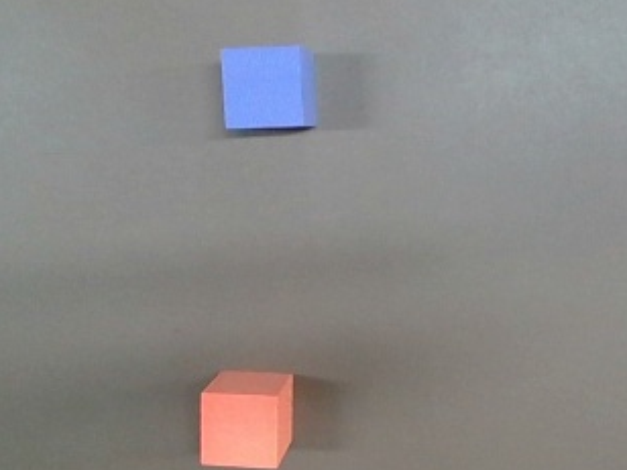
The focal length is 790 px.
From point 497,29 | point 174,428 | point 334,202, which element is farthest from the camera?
point 174,428

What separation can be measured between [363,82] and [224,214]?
0.160 meters

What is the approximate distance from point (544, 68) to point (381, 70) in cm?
13.1

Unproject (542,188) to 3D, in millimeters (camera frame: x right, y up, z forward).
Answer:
(187, 38, 625)

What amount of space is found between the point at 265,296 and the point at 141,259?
110 millimetres

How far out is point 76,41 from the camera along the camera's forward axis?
67.4 cm

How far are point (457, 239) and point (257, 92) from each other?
199mm

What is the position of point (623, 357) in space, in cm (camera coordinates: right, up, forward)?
(25.9, -10.3, 63.3)

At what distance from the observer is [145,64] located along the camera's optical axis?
66.7 centimetres

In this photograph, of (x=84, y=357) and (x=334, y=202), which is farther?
(x=84, y=357)

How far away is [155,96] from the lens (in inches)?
26.39

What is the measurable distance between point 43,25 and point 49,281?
0.215m

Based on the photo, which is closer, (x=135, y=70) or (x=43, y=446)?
(x=135, y=70)

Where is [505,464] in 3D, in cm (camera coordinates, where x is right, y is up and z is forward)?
(16.5, -19.8, 66.5)

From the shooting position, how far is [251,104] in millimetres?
596

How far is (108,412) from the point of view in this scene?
72.0cm

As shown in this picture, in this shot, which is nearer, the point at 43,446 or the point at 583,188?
the point at 583,188

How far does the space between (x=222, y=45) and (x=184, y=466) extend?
14.37 inches

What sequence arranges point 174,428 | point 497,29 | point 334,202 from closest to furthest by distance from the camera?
point 497,29 < point 334,202 < point 174,428

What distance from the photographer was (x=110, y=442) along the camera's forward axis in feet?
2.377

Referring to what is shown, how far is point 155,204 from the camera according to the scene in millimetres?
685

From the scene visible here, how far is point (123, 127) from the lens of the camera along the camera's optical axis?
67.9cm

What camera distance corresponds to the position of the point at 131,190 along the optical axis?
27.04 inches
